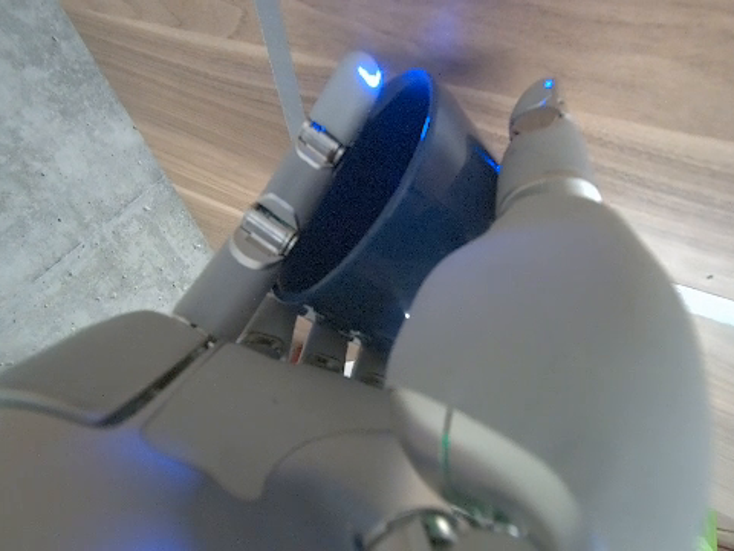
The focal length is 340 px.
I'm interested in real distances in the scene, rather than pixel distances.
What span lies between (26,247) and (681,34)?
0.48 meters

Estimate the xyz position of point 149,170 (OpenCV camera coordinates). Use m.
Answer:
(-0.247, -0.110, 0.401)

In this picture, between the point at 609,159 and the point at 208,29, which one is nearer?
the point at 609,159

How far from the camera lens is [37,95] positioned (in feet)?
0.99

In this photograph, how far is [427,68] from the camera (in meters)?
0.18

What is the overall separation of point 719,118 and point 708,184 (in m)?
0.03

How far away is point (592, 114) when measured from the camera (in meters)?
0.16

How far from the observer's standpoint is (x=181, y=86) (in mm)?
290

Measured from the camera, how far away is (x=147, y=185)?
40.6cm

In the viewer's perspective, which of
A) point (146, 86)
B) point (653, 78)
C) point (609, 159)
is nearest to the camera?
point (653, 78)

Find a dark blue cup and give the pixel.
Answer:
(383,199)

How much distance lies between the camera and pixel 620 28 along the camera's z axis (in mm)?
132

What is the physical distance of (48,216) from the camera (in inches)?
13.22

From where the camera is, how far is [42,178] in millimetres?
323

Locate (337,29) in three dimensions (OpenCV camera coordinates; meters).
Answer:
(-0.016, -0.125, 0.191)

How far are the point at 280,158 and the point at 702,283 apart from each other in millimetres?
300

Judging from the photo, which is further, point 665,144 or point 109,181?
point 109,181

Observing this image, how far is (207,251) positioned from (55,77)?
0.798 feet
